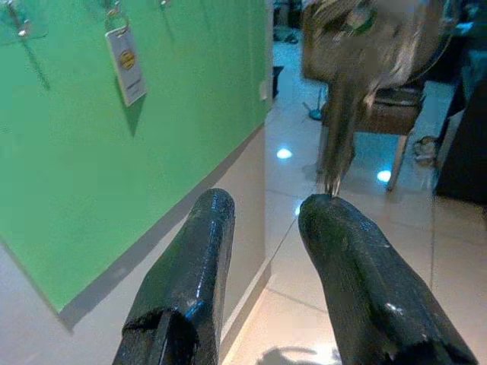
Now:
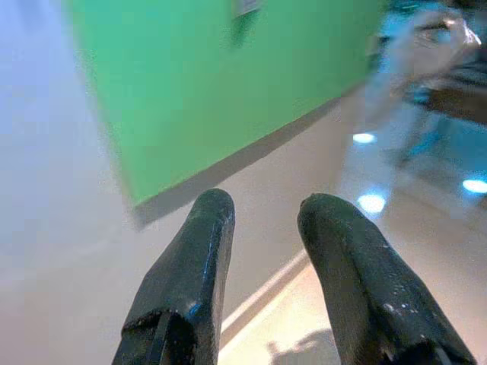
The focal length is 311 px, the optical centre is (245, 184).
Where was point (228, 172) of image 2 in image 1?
[153, 241]
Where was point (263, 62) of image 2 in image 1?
[162, 136]
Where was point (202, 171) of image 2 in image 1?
[125, 249]
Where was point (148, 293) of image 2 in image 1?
on the gripper
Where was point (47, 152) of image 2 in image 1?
out of view
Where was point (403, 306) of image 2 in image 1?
on the gripper
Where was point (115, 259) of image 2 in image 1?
out of view
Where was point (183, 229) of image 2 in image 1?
on the gripper
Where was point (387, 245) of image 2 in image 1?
on the gripper
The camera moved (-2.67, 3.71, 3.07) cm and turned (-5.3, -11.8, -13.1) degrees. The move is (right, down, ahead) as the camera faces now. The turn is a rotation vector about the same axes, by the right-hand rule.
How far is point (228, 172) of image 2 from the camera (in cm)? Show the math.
In image 1: (153, 241)
Lens distortion: small
Corrected for the turn = (153, 241) rotated by (5.3, 11.8, 13.1) degrees = (213, 196)
Shift in y = 196 - 172 = 24 px
Pixels from centre = 196 - 184 = 12 px
Depth = (focal length * move down - pixels from centre * move ahead) / shift = (311 * 3.71 - 12 * 3.07) / 24 = (1153.81 - 36.84) / 24 = 1116.97 / 24 = 46.5 cm
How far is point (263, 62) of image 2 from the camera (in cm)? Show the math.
In image 1: (162, 136)
Lens distortion: small
Corrected for the turn = (162, 136) rotated by (5.3, 11.8, 13.1) degrees = (242, 98)
Shift in y = 98 - 62 = 36 px
Pixels from centre = 98 - 184 = -86 px
Depth = (focal length * move down - pixels from centre * move ahead) / shift = (311 * 3.71 - (-86) * 3.07) / 36 = (1153.81 - (-264.02)) / 36 = 1417.83 / 36 = 39.4 cm
